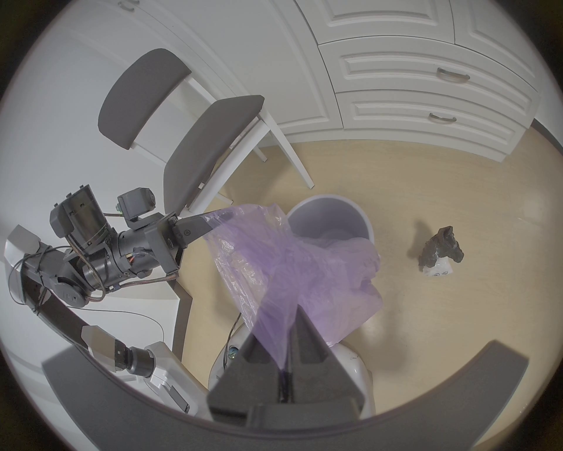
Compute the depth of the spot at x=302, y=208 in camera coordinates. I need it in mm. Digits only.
393
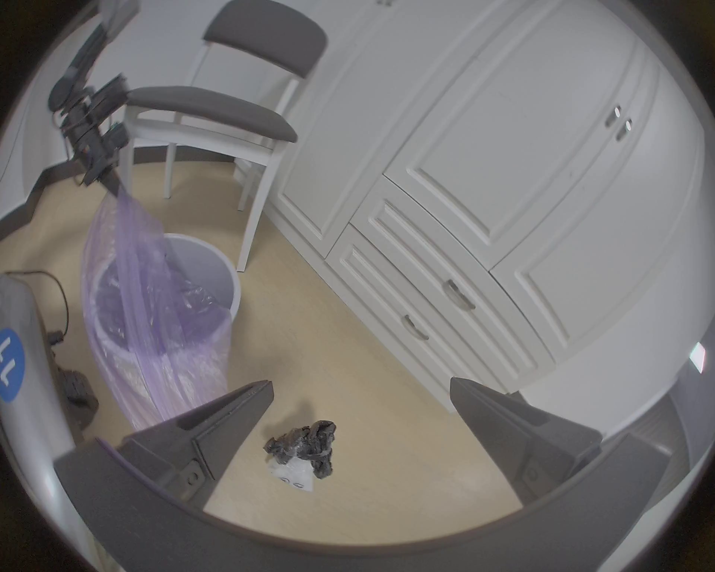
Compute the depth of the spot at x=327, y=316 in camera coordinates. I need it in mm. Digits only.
662
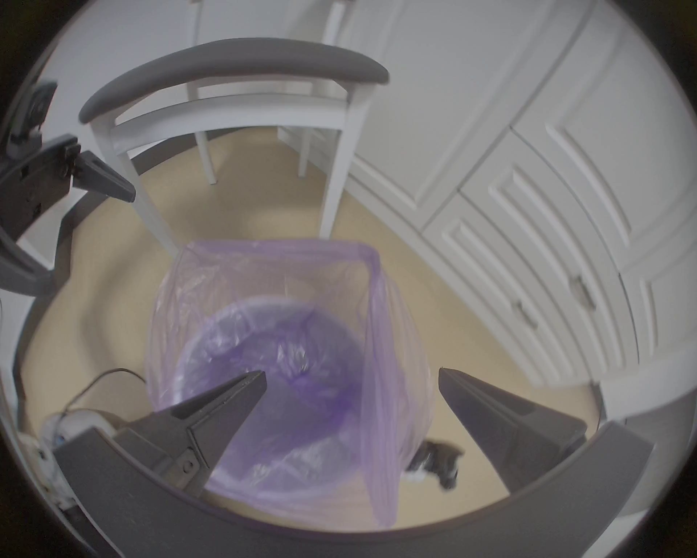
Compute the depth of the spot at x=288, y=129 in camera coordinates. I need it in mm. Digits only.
643
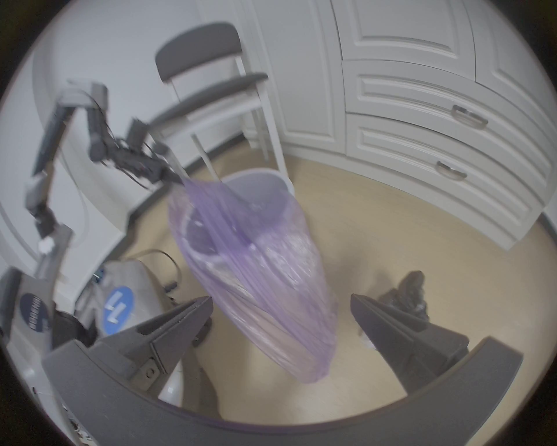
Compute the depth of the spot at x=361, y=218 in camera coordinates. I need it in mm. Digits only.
464
